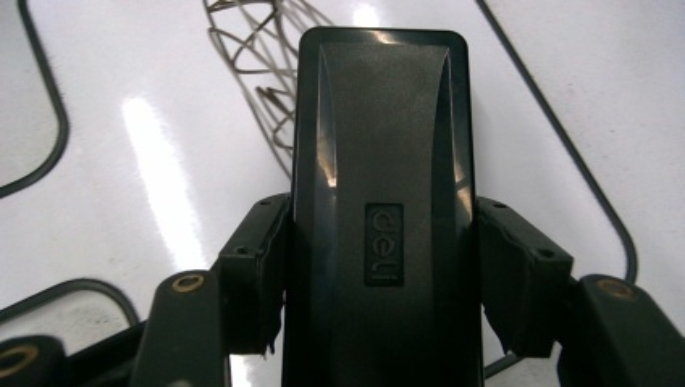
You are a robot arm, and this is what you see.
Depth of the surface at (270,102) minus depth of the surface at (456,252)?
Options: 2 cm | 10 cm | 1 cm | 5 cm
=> 5 cm
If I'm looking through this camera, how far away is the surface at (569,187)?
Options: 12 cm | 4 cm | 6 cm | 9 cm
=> 12 cm
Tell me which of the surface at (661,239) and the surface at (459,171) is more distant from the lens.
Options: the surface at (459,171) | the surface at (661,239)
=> the surface at (661,239)
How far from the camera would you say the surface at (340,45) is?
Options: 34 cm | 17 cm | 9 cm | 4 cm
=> 9 cm
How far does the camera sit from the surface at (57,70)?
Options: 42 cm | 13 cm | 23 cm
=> 13 cm
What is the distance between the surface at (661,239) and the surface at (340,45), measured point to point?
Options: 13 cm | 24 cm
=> 13 cm
